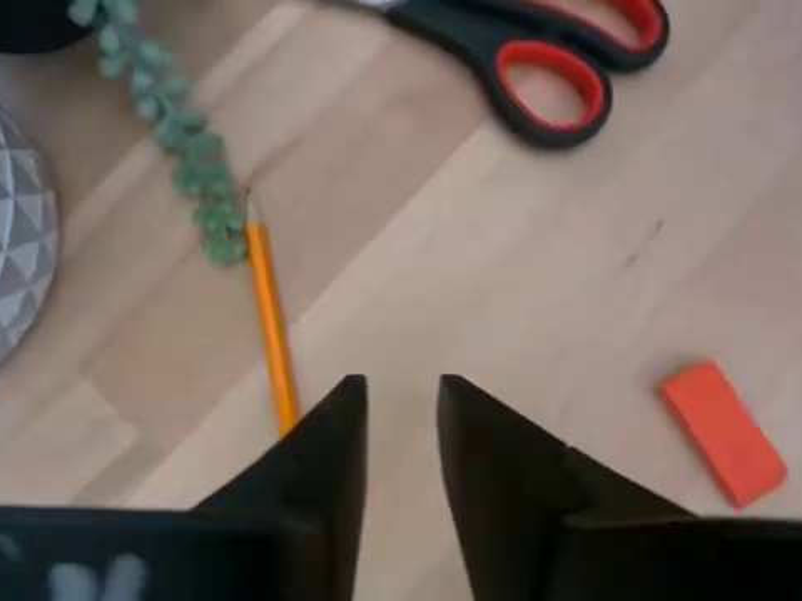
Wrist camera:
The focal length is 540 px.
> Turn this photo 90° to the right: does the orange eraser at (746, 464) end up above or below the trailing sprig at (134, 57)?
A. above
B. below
B
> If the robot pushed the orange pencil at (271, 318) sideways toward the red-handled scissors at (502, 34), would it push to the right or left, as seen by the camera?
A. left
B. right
B
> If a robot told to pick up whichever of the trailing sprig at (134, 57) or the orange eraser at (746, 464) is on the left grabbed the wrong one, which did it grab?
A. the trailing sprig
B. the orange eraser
B
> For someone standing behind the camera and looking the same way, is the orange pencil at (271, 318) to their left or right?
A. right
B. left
B
